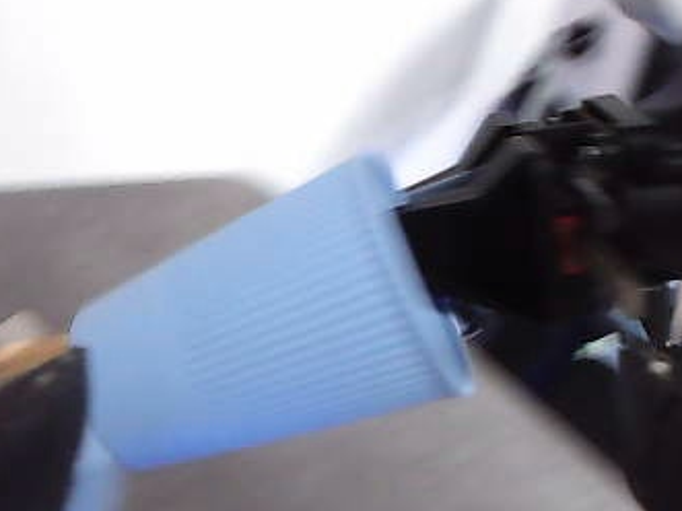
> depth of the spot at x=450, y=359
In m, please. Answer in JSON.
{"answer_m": 0.265}
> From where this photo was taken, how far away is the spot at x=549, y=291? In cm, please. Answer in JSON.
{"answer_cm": 28.4}
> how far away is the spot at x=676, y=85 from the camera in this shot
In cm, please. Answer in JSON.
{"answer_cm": 32.2}
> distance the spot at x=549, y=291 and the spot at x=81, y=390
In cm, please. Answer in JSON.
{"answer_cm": 18.2}
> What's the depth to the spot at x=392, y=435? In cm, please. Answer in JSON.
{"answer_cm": 90.1}
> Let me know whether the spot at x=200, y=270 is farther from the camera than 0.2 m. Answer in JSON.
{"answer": true}
